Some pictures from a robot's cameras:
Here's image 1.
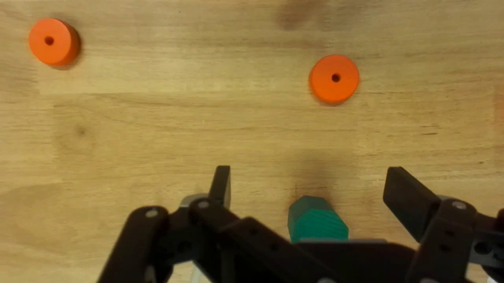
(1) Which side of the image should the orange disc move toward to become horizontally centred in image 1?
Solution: left
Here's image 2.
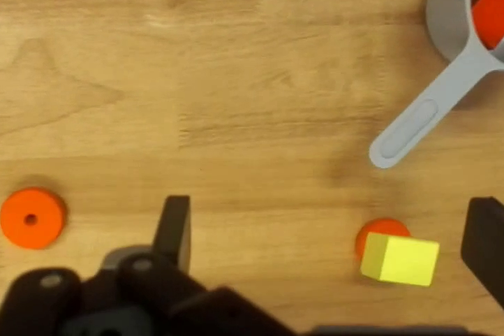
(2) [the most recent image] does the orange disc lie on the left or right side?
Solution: left
